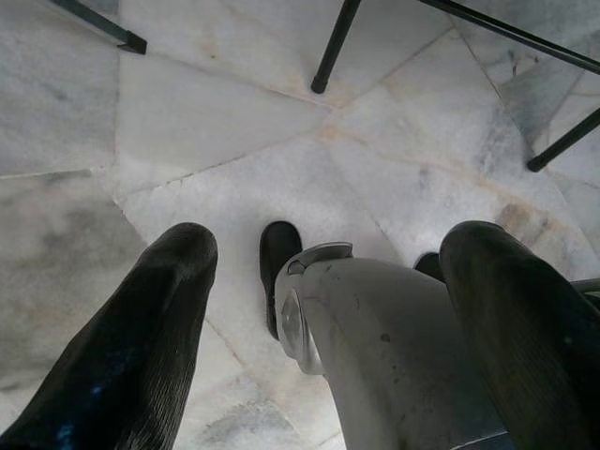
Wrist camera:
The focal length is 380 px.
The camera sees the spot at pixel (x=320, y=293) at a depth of 21 centimeters.
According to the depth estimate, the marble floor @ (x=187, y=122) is 58 centimeters from the camera.
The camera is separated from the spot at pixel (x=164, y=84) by 57 centimeters.
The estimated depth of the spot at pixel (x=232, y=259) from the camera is 60 centimeters.
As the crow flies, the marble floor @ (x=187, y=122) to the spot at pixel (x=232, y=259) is 22 centimeters.
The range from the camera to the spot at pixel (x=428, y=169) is 63 centimeters.
